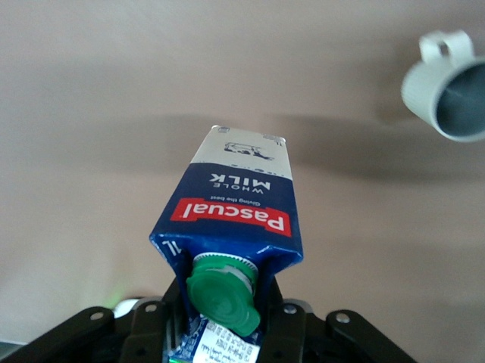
the depth at the white cup at pixel (457, 102)?
Options: 168 mm | 1688 mm | 362 mm | 782 mm
=> 362 mm
the depth at the green cap at pixel (221, 283)?
Options: 112 mm | 52 mm
=> 112 mm
Teleop here, how wide is the green cap at pixel (221, 283) so I can set the jaws?
Options: 27 mm | 45 mm
=> 27 mm
